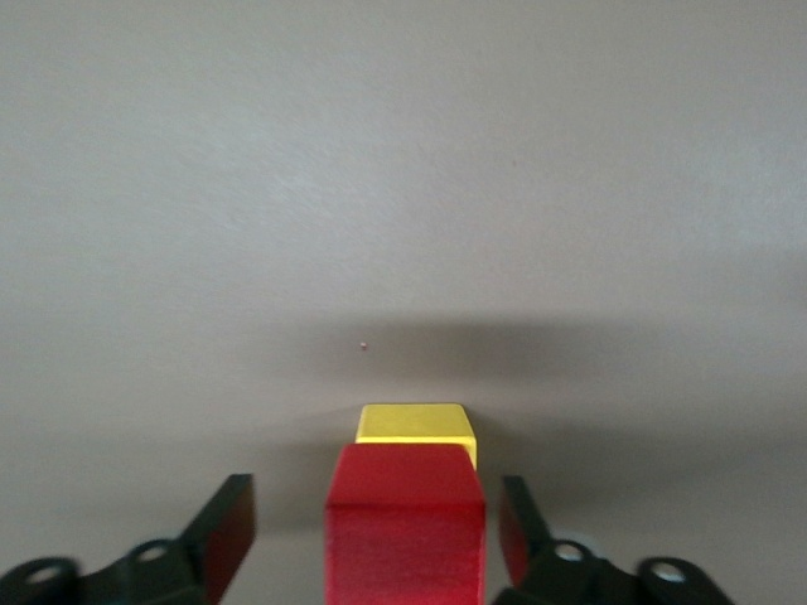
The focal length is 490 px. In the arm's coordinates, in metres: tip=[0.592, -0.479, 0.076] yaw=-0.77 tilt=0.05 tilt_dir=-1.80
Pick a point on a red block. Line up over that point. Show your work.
Red block: at (405, 511)
Spot straight below the gripper: (376, 492)
Gap right in the picture ≈ 0.009 m
Gap up in the picture ≈ 0.005 m, ignoring height (the point only appears below the landing spot because of the viewpoint)
Picture right, in the arm's axes = (cos(yaw), sin(yaw)) = (cos(-0.77), sin(-0.77)) = (0.718, -0.696)
Picture up, in the arm's axes = (-sin(yaw), cos(yaw)) = (0.696, 0.718)
Move = gap right · picture right + gap up · picture up = 0.009 · (0.718, -0.696) + 0.005 · (0.696, 0.718) = (0.010, -0.003) m
Goal = tip + move = (0.592, -0.479) + (0.010, -0.003) = (0.602, -0.482) m
Length of the move = √(0.010² + (-0.003)²) = 0.010 m
Lined up before moving (within 0.02 m)? 0.010 < 0.02, so yes
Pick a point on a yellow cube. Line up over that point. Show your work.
Yellow cube: at (387, 422)
Spot straight below the gripper: (376, 492)
Gap right in the picture ≈ 0.003 m
Gap up in the picture ≈ 0.007 m
Picture right, in the arm's axes = (cos(yaw), sin(yaw)) = (cos(-0.77), sin(-0.77)) = (0.718, -0.696)
Picture up, in the arm's axes = (-sin(yaw), cos(yaw)) = (0.696, 0.718)
Move = gap right · picture right + gap up · picture up = 0.003 · (0.718, -0.696) + 0.007 · (0.696, 0.718) = (0.007, 0.003) m
Goal = tip + move = (0.592, -0.479) + (0.007, 0.003) = (0.599, -0.476) m
Length of the move = √(0.007² + 0.003²) = 0.008 m
Lined up before moving (within 0.02 m)? 0.008 < 0.02, so yes
